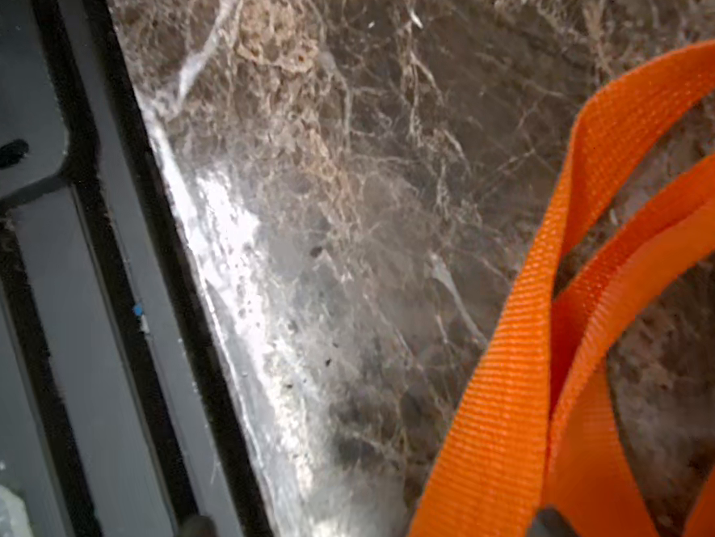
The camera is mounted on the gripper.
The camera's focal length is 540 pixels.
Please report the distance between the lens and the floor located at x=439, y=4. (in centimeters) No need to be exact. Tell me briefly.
From where the picture was taken, the floor located at x=439, y=4 is about 15 centimeters away.
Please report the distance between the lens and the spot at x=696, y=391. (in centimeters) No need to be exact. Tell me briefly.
From where the picture was taken, the spot at x=696, y=391 is about 14 centimeters away.
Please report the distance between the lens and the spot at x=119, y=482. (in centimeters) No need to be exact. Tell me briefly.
From where the picture was taken, the spot at x=119, y=482 is about 16 centimeters away.
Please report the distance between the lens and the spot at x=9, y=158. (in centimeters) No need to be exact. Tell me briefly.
From where the picture was taken, the spot at x=9, y=158 is about 16 centimeters away.
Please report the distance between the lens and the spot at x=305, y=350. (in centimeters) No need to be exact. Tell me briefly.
From where the picture was taken, the spot at x=305, y=350 is about 15 centimeters away.
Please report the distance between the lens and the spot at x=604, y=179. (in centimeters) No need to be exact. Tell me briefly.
From where the picture was taken, the spot at x=604, y=179 is about 14 centimeters away.
